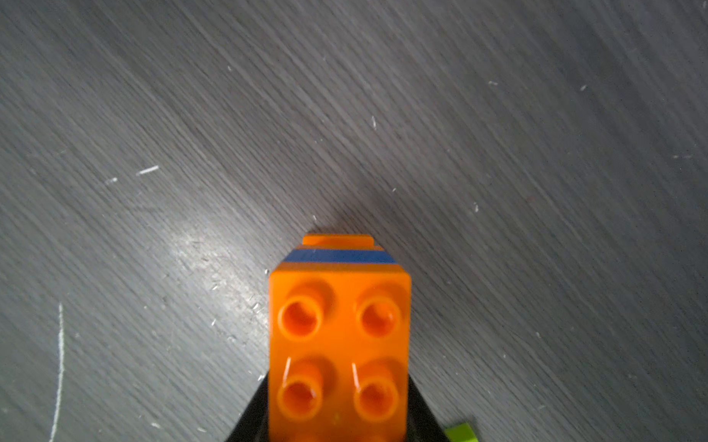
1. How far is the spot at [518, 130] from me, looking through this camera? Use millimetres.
118 mm.
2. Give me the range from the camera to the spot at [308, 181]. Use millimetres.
116 mm.
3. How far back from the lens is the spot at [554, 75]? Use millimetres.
117 mm.
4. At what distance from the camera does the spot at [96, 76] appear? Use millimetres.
108 mm.
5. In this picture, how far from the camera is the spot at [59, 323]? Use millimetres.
117 mm.
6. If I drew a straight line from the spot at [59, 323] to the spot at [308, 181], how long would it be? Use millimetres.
134 mm.
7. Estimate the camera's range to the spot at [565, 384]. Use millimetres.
131 mm.
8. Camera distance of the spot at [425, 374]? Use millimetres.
128 mm.
